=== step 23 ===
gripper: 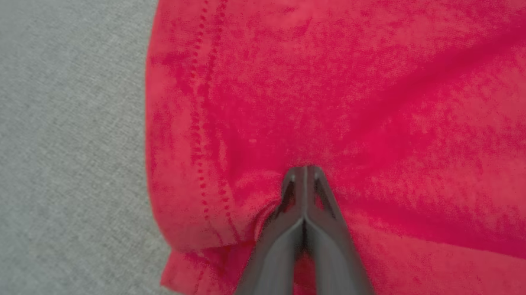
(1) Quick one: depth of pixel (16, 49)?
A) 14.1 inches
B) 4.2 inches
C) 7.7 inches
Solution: C)
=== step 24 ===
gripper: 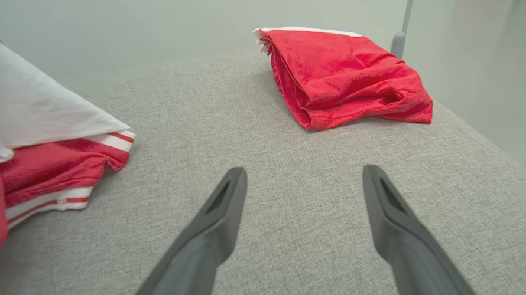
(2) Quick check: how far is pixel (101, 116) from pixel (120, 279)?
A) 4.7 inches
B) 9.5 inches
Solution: A)
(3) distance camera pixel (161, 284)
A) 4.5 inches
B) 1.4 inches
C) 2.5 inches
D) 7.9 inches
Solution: C)
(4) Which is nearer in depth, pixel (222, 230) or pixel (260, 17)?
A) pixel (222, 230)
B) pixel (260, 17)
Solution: A)
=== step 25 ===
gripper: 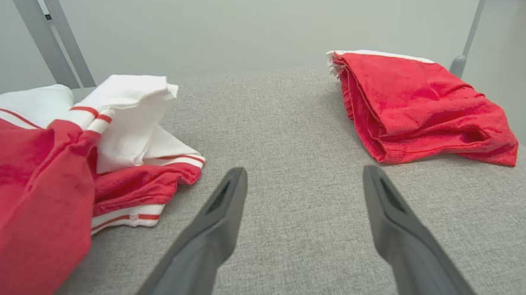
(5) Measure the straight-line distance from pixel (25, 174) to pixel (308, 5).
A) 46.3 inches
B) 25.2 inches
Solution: B)
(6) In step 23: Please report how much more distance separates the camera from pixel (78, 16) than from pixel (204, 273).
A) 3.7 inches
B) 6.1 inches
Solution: A)
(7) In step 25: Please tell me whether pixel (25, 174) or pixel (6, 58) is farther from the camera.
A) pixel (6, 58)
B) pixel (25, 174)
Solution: A)
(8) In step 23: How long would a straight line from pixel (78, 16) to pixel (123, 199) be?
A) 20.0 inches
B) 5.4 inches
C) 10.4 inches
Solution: B)
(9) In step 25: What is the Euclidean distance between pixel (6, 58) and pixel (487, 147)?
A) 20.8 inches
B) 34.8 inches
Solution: B)
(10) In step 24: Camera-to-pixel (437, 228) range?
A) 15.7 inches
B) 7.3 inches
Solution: B)
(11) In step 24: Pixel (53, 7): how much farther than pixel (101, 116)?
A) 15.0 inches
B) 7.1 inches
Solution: A)
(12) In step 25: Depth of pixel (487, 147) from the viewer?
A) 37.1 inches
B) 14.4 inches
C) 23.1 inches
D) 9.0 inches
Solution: D)
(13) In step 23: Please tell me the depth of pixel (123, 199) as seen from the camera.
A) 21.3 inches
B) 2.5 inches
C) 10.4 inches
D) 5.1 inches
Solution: D)
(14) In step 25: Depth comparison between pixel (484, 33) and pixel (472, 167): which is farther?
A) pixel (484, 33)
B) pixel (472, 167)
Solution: A)
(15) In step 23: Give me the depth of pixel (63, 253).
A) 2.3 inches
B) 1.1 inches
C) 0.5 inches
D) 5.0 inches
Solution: D)
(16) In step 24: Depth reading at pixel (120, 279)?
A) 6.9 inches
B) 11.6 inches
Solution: A)
